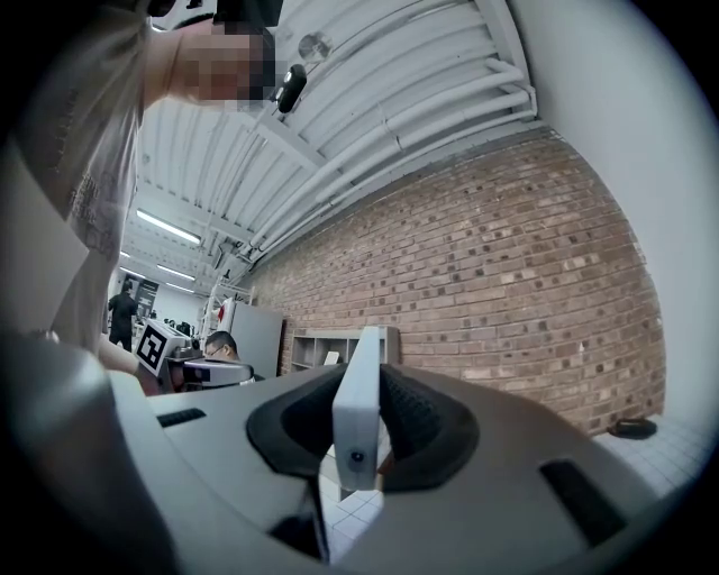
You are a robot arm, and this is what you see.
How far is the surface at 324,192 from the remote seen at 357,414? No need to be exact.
68 inches

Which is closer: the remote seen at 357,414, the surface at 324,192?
The remote seen at 357,414

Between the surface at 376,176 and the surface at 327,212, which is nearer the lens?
The surface at 376,176

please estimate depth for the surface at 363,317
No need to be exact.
44 inches

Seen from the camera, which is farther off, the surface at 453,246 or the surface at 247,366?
The surface at 453,246

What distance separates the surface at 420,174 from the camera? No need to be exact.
47 inches

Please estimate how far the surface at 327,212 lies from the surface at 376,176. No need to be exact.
30 inches

